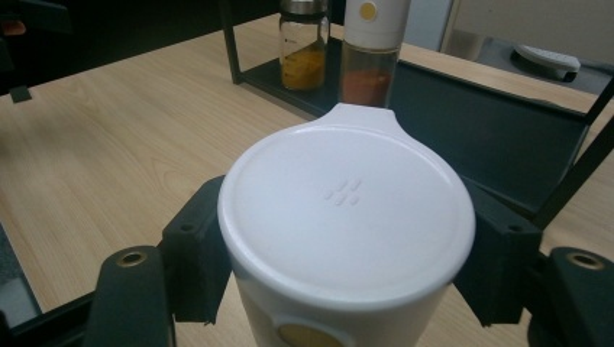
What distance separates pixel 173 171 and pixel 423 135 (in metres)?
0.297

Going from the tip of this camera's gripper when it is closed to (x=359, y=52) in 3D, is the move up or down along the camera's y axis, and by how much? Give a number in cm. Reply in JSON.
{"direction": "up", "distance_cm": 13.0}

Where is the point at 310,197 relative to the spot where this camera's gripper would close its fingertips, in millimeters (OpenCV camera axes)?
(-8, -1, -34)

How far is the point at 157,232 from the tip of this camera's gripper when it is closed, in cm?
23.1

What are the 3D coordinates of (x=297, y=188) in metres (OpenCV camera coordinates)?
(-0.002, 0.004, 0.081)

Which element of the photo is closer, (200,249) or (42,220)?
(200,249)

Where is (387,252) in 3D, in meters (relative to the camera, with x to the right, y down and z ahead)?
(0.017, 0.017, 0.067)

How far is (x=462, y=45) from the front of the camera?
1.828m

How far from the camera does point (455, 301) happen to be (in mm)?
233

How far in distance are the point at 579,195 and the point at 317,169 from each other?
357 millimetres

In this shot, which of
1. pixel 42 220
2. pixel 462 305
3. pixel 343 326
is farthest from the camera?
pixel 42 220

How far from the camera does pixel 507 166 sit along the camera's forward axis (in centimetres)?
34.1

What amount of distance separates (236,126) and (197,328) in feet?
0.843

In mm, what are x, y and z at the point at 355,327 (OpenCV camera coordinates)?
(10, 30, 62)

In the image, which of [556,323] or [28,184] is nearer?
[556,323]

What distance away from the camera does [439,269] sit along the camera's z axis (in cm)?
6.4

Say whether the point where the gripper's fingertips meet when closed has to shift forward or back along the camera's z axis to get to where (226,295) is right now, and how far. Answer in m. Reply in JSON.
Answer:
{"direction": "forward", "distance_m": 0.128}

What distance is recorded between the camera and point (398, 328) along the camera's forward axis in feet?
0.215

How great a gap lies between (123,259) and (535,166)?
1.302 feet

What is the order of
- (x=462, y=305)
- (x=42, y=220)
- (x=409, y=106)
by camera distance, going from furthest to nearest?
(x=409, y=106) → (x=42, y=220) → (x=462, y=305)

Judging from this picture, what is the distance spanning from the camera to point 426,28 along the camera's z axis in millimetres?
1641

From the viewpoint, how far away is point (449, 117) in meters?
0.417

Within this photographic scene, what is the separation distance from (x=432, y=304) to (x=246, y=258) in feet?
0.134

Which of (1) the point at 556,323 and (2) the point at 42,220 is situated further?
(2) the point at 42,220

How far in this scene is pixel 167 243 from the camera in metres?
0.070

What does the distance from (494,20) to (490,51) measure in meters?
0.941

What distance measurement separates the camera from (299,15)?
0.385m
